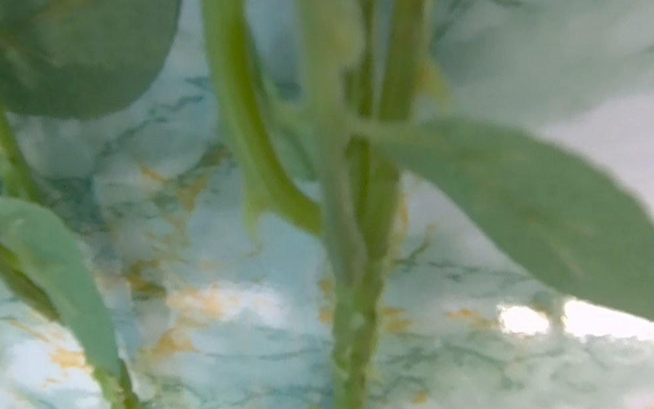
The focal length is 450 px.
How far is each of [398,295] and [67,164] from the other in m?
0.063

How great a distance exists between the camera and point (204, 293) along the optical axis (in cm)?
8.7

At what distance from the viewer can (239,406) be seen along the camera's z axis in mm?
98

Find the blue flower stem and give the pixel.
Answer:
(352, 339)

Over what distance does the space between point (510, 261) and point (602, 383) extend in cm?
2.8

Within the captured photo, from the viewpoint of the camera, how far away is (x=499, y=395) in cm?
8.2

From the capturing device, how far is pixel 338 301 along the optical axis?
76mm

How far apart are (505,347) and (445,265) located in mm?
19

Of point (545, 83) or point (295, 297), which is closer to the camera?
point (545, 83)

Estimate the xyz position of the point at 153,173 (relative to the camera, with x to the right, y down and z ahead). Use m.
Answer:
(-0.030, -0.005, 0.078)

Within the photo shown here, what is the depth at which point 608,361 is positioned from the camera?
7.4 centimetres

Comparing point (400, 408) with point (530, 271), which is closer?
point (530, 271)

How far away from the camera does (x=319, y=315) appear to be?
0.083 meters

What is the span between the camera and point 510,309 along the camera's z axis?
0.074 metres

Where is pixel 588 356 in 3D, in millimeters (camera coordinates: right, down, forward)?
(44, 24, 74)

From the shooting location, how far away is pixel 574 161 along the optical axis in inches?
2.41

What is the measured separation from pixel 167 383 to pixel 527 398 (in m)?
0.075
